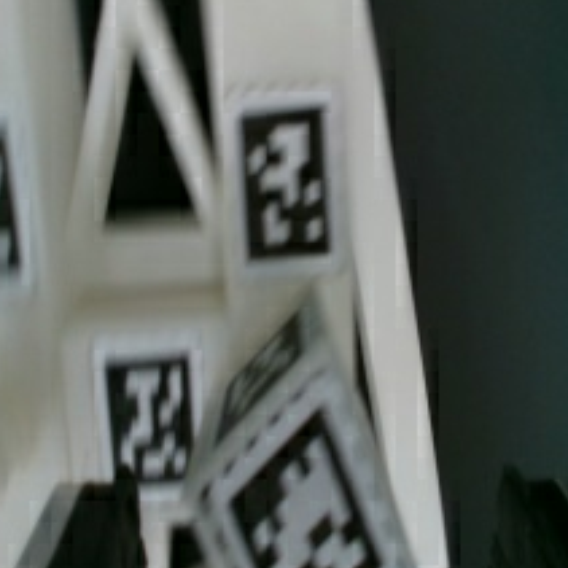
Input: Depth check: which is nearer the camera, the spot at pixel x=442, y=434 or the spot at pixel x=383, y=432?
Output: the spot at pixel x=383, y=432
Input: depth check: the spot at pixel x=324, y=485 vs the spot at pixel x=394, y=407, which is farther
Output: the spot at pixel x=394, y=407
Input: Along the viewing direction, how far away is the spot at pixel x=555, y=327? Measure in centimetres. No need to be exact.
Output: 21cm
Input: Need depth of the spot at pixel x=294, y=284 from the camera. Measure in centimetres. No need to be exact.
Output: 10cm
